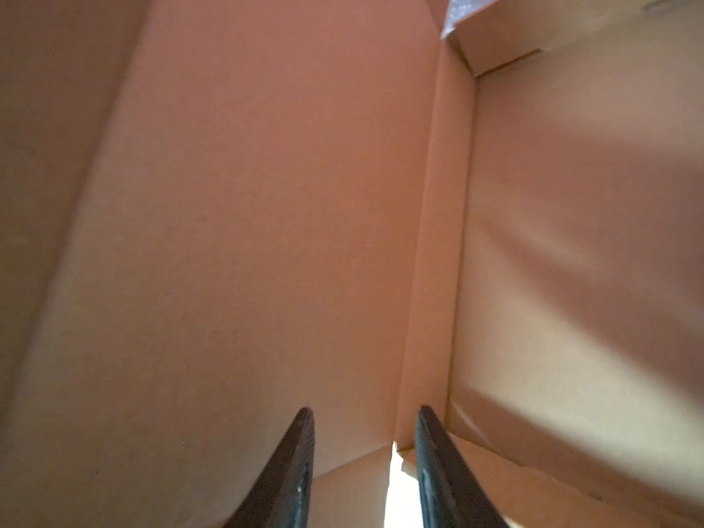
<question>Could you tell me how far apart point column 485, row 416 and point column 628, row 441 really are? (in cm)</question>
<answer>Just about 7 centimeters.</answer>
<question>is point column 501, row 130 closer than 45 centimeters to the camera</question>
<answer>Yes.</answer>
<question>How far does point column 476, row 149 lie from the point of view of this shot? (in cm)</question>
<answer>The depth is 23 centimeters.</answer>
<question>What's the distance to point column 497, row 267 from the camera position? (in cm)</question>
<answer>The depth is 20 centimeters.</answer>
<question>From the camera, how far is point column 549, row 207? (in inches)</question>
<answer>Approximately 7 inches.</answer>
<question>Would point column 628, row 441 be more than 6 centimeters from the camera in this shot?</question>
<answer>Yes.</answer>
